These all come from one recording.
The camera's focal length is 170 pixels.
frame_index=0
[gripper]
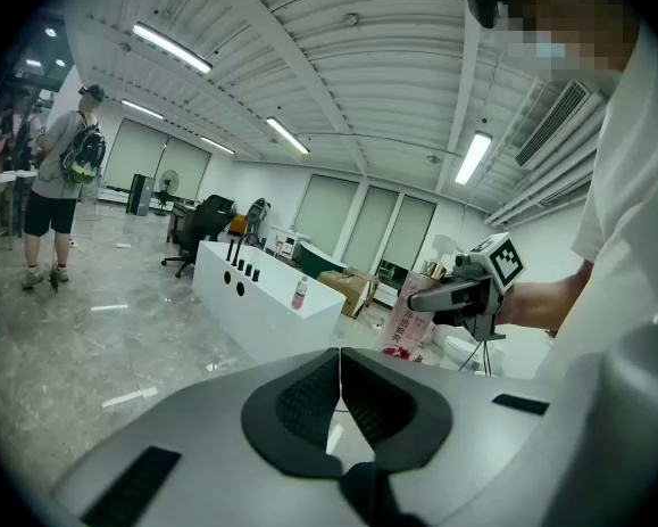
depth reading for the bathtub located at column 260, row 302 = 3.7 feet
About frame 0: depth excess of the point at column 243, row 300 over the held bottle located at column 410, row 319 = 3.2 feet
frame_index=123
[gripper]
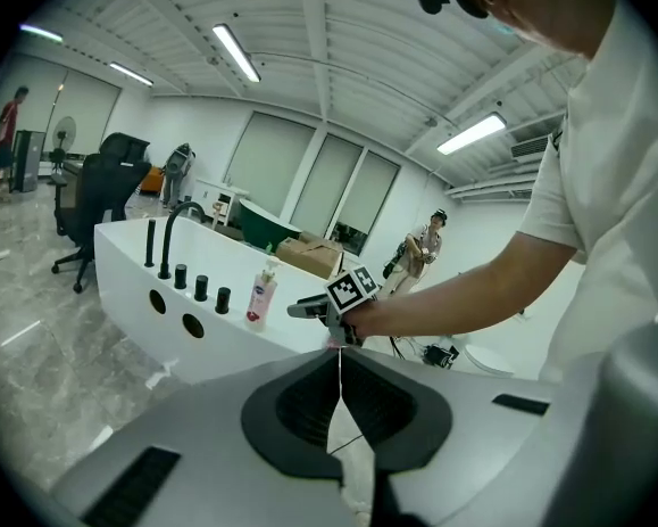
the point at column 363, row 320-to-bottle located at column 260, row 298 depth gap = 0.6 feet
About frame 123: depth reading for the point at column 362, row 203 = 11.0 feet
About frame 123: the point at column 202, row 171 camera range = 9.8 feet
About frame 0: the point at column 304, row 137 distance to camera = 10.7 feet
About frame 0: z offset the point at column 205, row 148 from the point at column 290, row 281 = 10.1 feet
